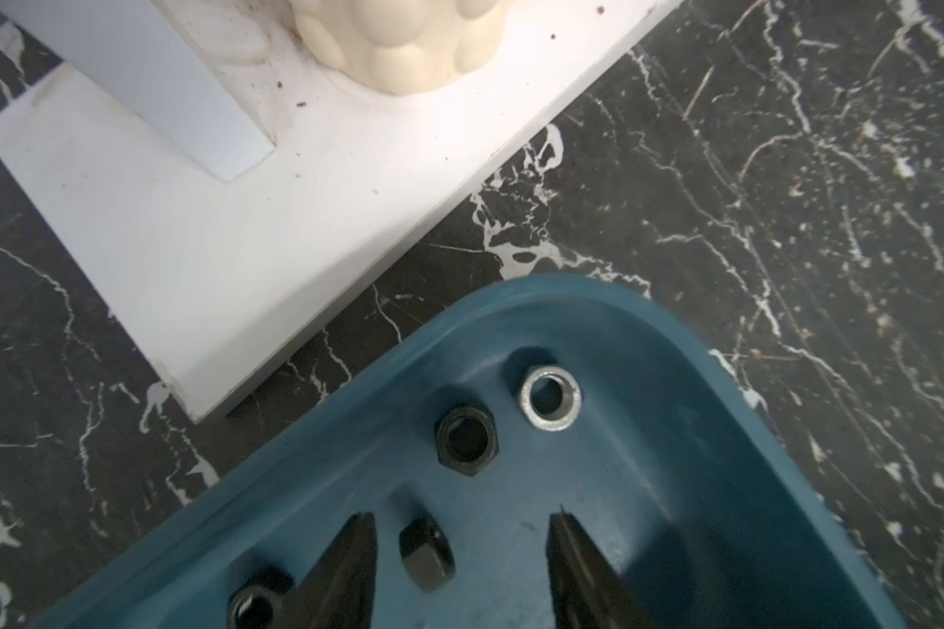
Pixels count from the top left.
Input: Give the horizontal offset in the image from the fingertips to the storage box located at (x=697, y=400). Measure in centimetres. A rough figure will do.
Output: 6 right
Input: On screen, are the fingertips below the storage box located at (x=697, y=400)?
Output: yes
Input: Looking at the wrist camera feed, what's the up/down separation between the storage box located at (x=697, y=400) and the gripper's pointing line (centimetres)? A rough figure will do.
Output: 2 up
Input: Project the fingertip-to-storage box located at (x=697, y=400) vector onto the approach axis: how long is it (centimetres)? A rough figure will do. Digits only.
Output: 2
